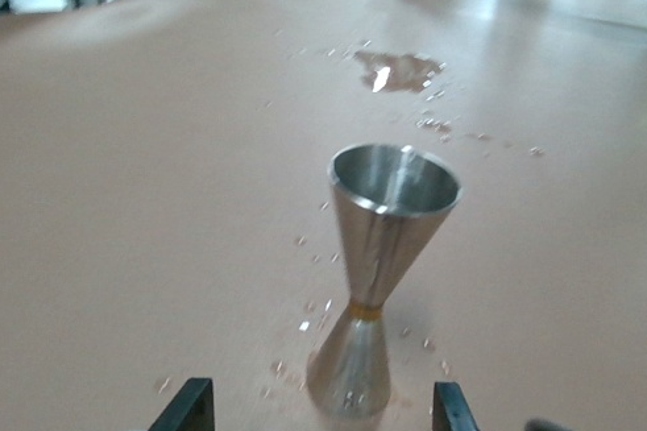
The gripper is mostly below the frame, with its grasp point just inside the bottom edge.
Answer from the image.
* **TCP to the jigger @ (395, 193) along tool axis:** 0.04 meters
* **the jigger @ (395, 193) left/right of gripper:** right
